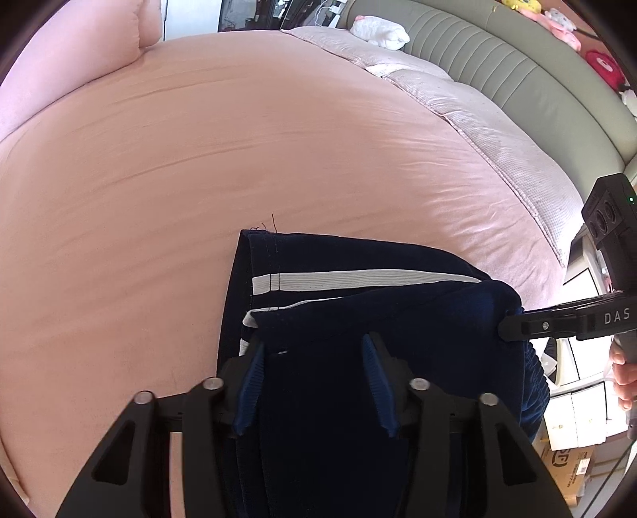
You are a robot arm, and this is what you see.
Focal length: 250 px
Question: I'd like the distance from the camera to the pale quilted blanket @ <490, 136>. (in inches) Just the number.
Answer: 15.7

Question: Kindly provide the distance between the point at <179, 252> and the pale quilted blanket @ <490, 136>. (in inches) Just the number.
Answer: 25.0

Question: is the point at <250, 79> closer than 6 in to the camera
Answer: no

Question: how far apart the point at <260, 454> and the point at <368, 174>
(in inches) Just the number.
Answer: 10.7

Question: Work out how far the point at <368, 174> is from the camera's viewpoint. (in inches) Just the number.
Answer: 10.1

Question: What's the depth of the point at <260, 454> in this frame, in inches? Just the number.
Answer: 3.6

